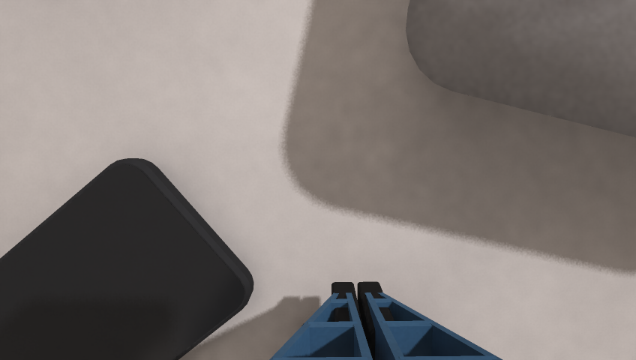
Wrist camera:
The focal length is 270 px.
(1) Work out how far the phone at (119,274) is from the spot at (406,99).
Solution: 123 mm
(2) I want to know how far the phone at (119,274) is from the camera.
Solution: 96 mm
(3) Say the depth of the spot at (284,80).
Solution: 98 mm
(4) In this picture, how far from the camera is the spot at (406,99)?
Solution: 100 mm
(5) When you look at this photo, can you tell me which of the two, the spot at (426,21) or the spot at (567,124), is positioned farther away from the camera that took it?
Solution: the spot at (567,124)
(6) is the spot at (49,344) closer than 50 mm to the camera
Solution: nope
